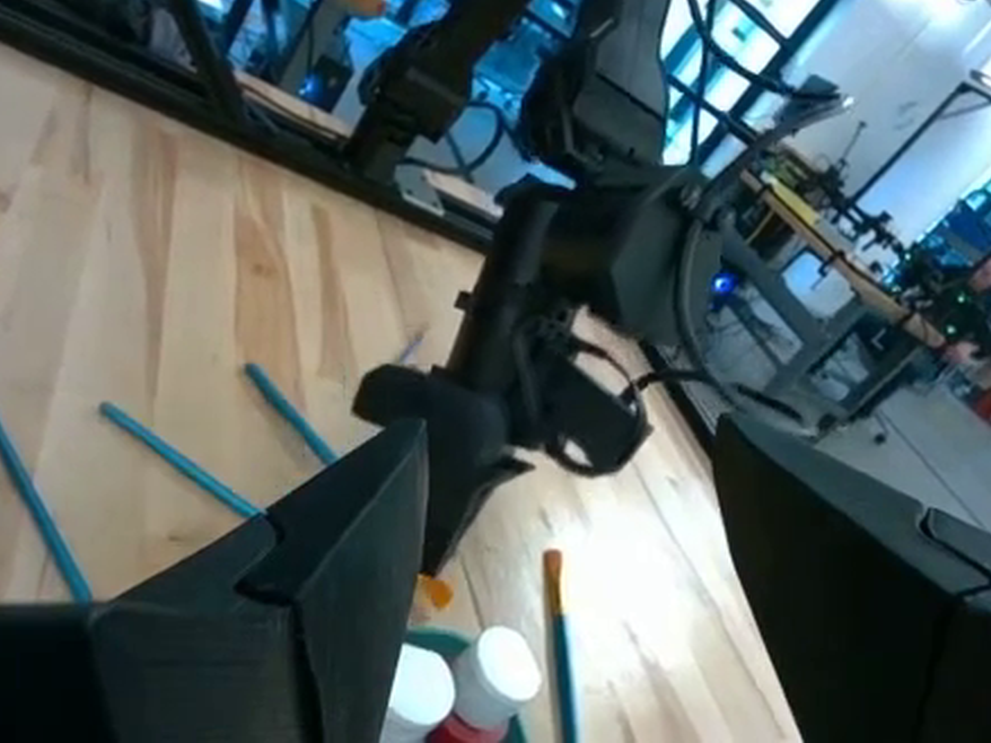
If the end effector should aim straight at the blue brush @ (12, 461), what in-plane move is needed, in centimeters? Left 22.4 centimetres, down 10.3 centimetres
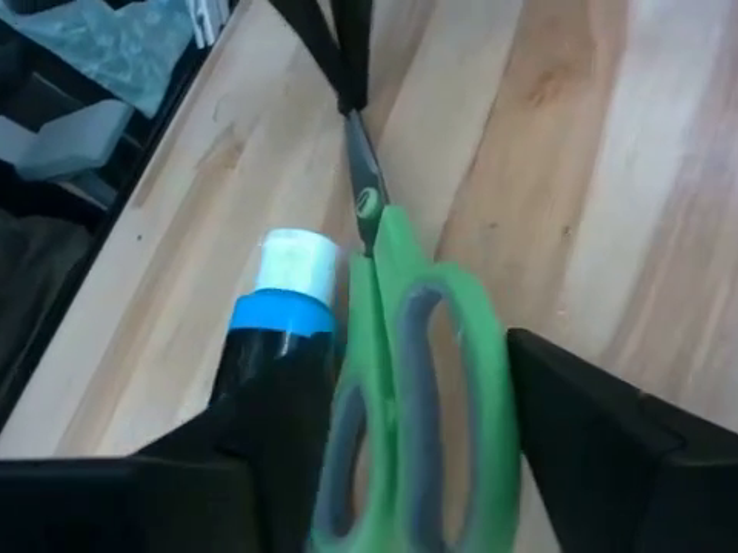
If the end effector should aim straight at the green-handled scissors, what in-plane move is needed, in centimeters? Left 0.9 centimetres, down 1.9 centimetres
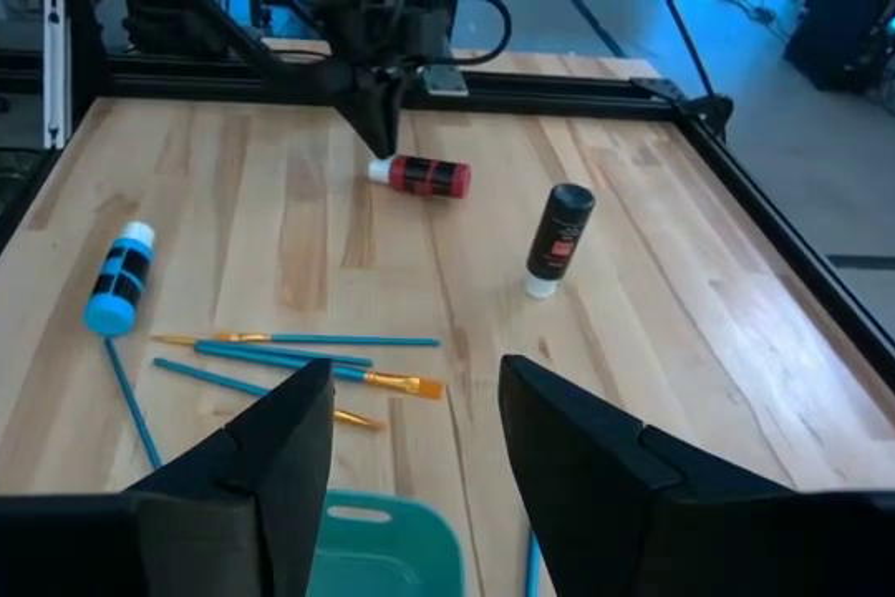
If the end effector should aim straight at the teal tray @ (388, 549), what in-plane move is needed, in centimeters? Left 0.5 centimetres, down 18.1 centimetres
